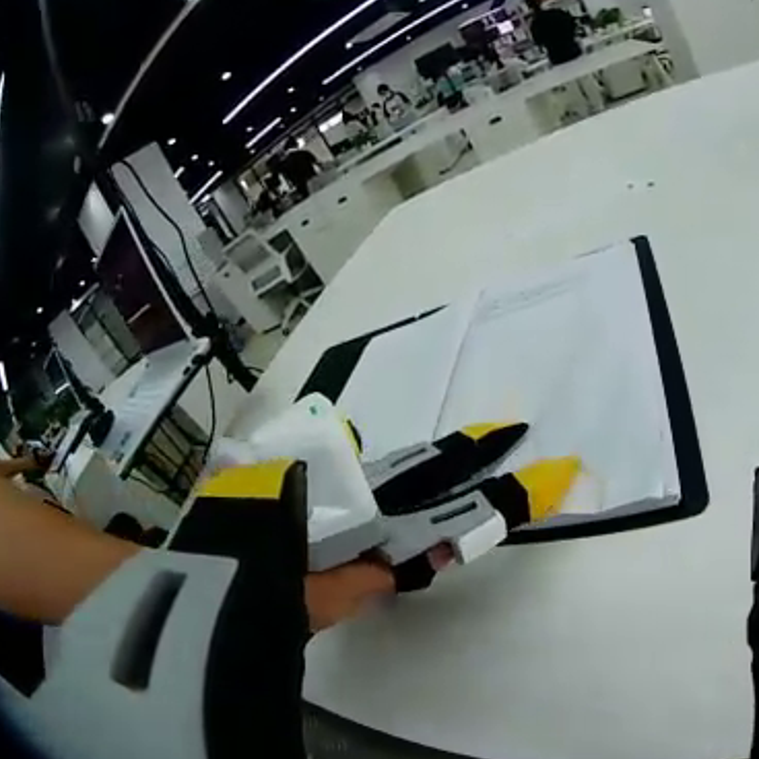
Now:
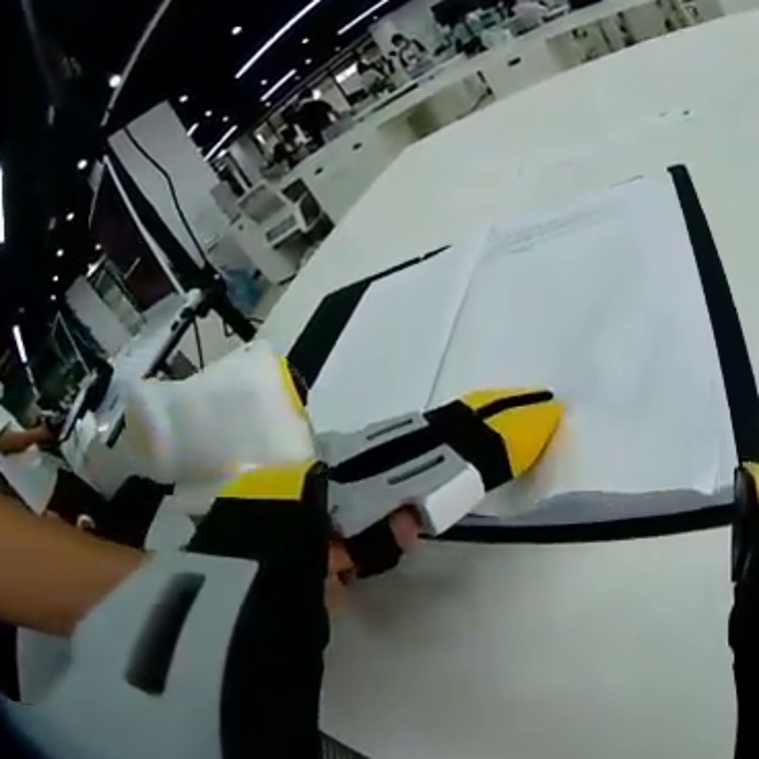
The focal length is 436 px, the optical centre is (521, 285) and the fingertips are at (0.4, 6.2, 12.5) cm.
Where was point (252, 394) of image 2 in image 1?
[327, 451]
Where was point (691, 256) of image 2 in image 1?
[648, 318]
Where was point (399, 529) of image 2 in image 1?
[434, 557]
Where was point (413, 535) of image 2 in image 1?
[446, 561]
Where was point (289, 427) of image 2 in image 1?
[358, 478]
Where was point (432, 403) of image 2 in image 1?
[436, 441]
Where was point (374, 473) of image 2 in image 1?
[413, 510]
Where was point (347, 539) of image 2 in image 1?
[394, 565]
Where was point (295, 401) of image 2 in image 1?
[357, 454]
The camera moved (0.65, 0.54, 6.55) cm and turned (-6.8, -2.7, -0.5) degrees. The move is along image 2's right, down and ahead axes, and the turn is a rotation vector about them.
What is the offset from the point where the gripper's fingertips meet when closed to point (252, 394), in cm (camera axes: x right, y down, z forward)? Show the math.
Match in image 1: (327, 451)
Lens distortion: too large to triangulate
Depth ≈ 13.3 cm
Right of the camera ≈ -9.7 cm
Down from the camera ≈ 4.0 cm
Offset = (right, down, depth) − fingertips = (-9.7, 4.0, 13.3) − (0.4, 6.2, 12.5) = (-10.1, -2.2, 0.8) cm
Between the fingers? no
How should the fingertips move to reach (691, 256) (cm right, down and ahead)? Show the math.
Match in image 1: (648, 318)
Lens distortion: too large to triangulate
Depth ≈ 26.5 cm
Right of the camera ≈ 11.0 cm
Down from the camera ≈ -1.9 cm
Offset = (right, down, depth) − fingertips = (11.0, -1.9, 26.5) − (0.4, 6.2, 12.5) = (10.6, -8.1, 14.0) cm
Between the fingers? no
